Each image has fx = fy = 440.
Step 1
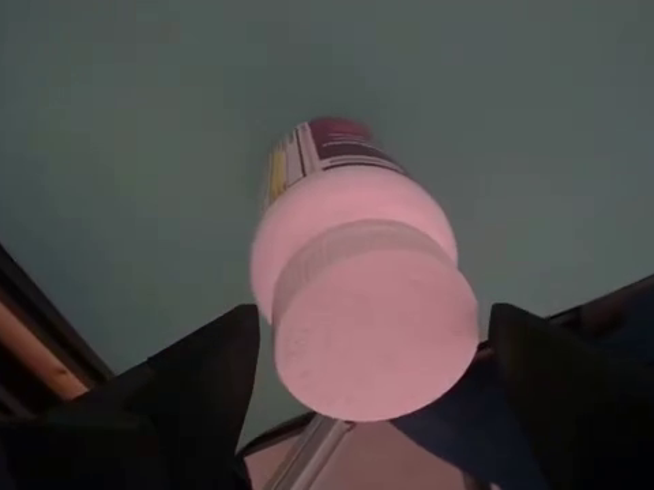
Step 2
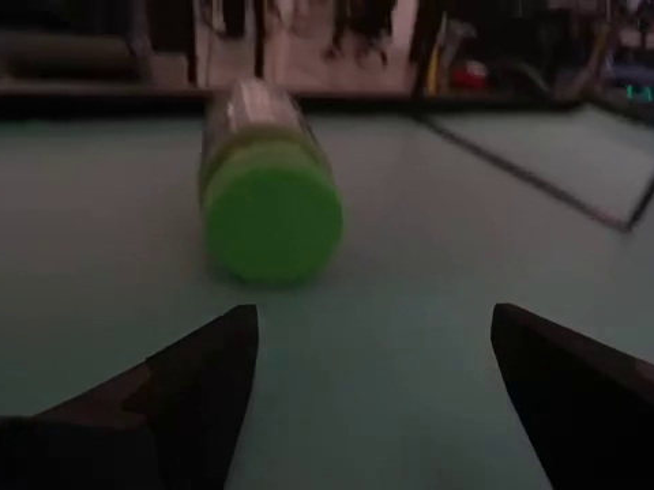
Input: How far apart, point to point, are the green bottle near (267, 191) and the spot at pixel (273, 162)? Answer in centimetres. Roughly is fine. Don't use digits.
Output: one centimetre
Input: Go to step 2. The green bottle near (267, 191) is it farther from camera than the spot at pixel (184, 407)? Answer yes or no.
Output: yes
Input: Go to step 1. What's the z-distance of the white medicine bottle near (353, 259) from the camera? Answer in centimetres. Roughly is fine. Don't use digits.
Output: eleven centimetres
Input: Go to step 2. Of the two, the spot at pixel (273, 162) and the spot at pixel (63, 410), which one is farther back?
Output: the spot at pixel (273, 162)
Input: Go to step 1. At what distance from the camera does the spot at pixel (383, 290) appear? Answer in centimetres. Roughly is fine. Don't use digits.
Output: eleven centimetres
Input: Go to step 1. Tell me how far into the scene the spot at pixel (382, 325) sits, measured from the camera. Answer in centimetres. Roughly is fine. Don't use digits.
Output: eleven centimetres
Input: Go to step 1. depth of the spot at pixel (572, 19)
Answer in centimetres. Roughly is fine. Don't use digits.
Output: nineteen centimetres
